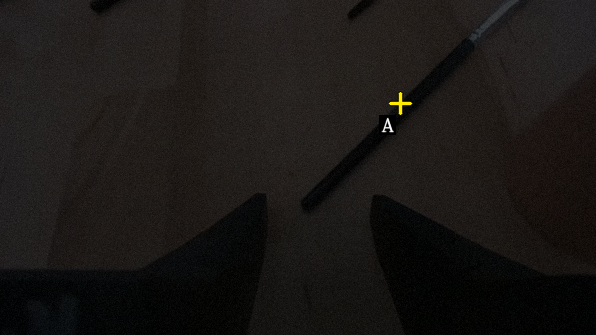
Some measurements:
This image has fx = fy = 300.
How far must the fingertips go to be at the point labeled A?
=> 6.0 cm
